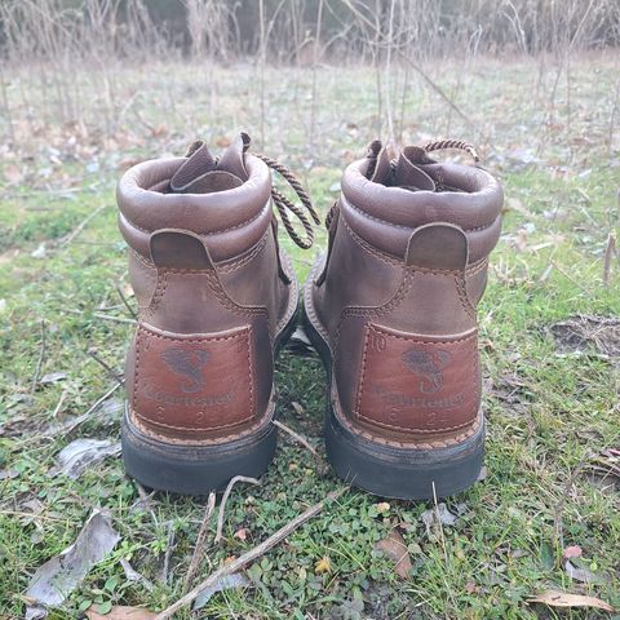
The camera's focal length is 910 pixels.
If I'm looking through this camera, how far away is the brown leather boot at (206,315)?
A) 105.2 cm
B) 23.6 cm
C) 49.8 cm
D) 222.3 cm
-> C
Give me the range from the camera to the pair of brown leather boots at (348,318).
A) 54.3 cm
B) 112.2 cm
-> A
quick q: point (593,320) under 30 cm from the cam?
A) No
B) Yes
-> A
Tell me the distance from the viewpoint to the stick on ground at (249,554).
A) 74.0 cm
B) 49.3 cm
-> B
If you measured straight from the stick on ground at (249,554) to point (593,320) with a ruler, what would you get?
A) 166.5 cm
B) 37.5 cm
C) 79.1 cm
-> B
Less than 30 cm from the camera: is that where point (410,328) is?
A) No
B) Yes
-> A
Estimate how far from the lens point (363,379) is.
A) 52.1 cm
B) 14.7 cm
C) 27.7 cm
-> A
